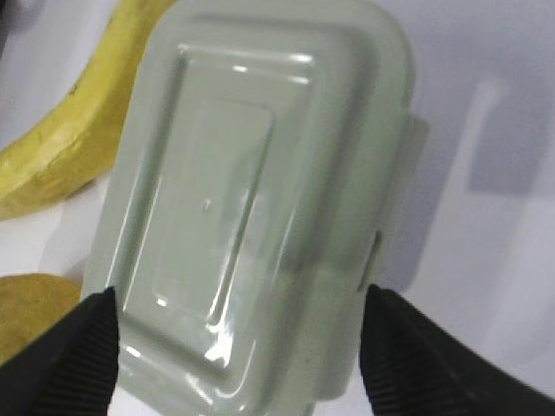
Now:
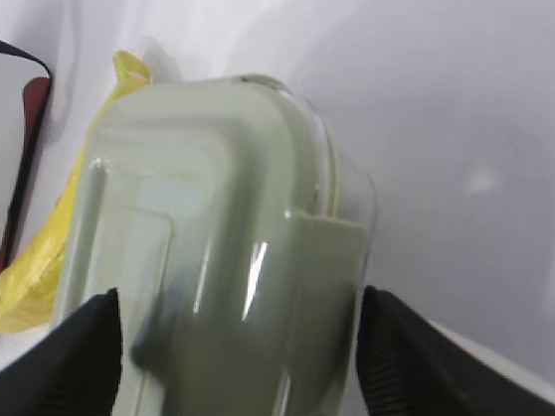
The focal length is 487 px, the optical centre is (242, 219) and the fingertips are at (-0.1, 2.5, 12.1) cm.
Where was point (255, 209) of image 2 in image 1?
[366, 106]
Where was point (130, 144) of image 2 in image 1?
[223, 38]
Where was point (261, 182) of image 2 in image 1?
[371, 83]
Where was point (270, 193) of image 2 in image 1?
[379, 92]
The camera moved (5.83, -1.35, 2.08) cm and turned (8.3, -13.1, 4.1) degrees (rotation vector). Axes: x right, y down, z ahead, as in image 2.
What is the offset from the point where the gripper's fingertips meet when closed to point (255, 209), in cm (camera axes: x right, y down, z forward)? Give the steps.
In image 1: (366, 106)
Lens distortion: small
Corrected for the turn = (366, 106) rotated by (-8.3, 13.1, -4.1) degrees = (483, 159)
Parallax in x = 483 - 255 = 228 px
Pixels from centre = 483 - 242 = 241 px
Depth = (focal length × move right - pixels from centre × move ahead) / parallax = (487 × 5.83 - 241 × 2.08) / 228 = (2839.21 - 501.28) / 228 = 2337.93 / 228 = 10.3 cm
Right of the camera = (x - centre x) × depth / focal length = (255 - 242) × 10.3 / 487 = 0.3 cm
Down from the camera = (y - centre y) × depth / focal length = (209 - 219) × 10.3 / 487 = -0.2 cm
Offset = (right, down, depth) - fingertips = (0.3, -0.2, 10.3) - (-0.1, 2.5, 12.1) = (0.4, -2.7, -1.8) cm
Would closing now pinch that exact spot? no
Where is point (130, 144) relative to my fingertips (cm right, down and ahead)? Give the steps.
In image 1: (223, 38)
Lens distortion: small
Corrected for the turn = (223, 38) rotated by (-8.3, 13.1, -4.1) degrees = (324, 111)
Parallax in x = 324 - 130 = 194 px
Pixels from centre = 324 - 242 = 82 px
Depth = (focal length × move right - pixels from centre × move ahead) / parallax = (487 × 5.83 - 82 × 2.08) / 194 = (2839.21 - 170.56) / 194 = 2668.65 / 194 = 13.8 cm
Right of the camera = (x - centre x) × depth / focal length = (130 - 242) × 13.8 / 487 = -3.2 cm
Down from the camera = (y - centre y) × depth / focal length = (144 - 219) × 13.8 / 487 = -2.1 cm
Offset = (right, down, depth) - fingertips = (-3.2, -2.1, 13.8) - (-0.1, 2.5, 12.1) = (-3.1, -4.6, 1.7) cm
Would closing now pinch that exact spot? no
